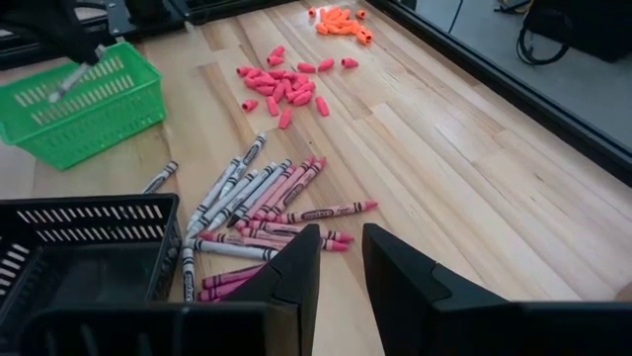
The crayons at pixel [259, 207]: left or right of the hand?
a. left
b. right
a
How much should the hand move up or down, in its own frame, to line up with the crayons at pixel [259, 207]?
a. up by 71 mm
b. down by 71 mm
b
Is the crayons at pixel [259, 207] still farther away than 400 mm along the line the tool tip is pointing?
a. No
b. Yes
a
